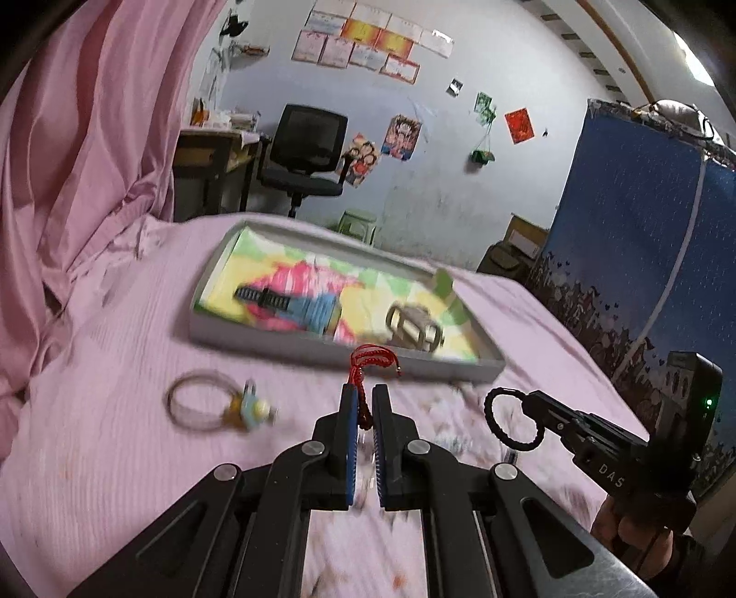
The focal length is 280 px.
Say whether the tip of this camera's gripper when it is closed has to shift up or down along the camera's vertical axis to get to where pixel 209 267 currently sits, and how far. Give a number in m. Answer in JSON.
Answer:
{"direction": "up", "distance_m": 0.089}

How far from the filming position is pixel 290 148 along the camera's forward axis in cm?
154.3

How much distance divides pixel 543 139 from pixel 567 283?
2.05 m

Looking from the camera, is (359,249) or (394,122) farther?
(394,122)

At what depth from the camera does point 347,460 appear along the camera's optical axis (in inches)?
2.69

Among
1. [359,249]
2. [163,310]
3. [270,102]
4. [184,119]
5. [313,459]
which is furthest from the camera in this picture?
[270,102]

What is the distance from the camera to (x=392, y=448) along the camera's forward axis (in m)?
0.07

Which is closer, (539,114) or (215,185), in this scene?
(215,185)

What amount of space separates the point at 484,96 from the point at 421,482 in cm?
275.3

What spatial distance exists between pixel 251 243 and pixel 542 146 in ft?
10.12

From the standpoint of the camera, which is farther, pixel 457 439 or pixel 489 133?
pixel 489 133

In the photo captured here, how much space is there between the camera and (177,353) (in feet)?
0.62

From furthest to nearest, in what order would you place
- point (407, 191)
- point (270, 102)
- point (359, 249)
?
point (407, 191) → point (270, 102) → point (359, 249)

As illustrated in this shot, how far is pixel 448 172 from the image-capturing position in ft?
6.86

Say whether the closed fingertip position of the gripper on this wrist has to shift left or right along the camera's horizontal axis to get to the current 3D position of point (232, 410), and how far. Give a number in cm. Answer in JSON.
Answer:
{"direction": "left", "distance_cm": 8.5}

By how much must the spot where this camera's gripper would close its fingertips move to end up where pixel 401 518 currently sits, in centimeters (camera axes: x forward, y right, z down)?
(0.6, 2.3, 8.2)

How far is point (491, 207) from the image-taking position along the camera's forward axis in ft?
7.76

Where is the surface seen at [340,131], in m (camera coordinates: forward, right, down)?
(1.586, -0.155, -1.262)

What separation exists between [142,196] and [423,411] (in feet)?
3.02

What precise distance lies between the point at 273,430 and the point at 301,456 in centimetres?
11.6

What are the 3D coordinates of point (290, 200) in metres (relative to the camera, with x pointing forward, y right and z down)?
(1.941, -0.546, -0.898)

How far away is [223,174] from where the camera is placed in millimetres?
786

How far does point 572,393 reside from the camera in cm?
36.1

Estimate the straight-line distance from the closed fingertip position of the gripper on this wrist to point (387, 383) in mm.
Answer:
133

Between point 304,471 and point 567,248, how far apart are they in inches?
61.04

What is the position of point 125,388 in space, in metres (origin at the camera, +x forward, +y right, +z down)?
(0.141, -0.165, 0.047)

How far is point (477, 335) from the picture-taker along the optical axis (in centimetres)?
37.9
